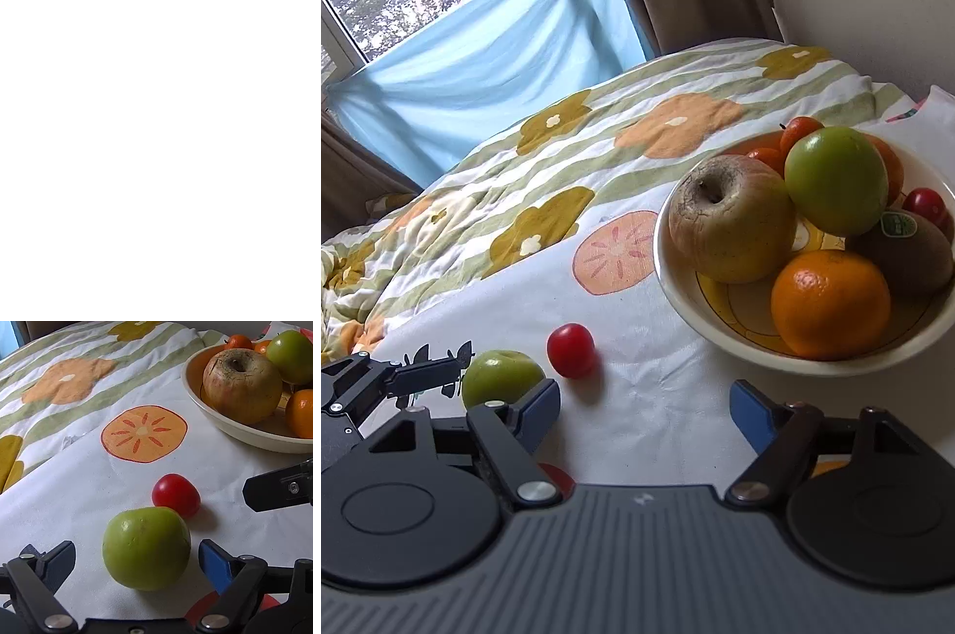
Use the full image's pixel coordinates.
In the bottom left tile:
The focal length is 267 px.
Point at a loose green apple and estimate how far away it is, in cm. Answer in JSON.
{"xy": [147, 548], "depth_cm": 13.5}
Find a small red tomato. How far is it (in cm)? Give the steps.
Position in the image: (176, 495)
Edge pixels: (154, 484), (200, 505)
Apparent span = √((200 - 154)² + (505 - 484)²) = 51 px
Actual span ≈ 3.7 cm
Distance = focal length × actual span / apparent span = 267 × 3.7 / 51 = 19.4 cm
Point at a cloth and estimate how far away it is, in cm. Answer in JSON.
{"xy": [77, 488], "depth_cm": 23.2}
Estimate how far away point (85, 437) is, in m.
0.27
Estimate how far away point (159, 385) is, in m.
0.63
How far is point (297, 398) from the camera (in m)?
0.20
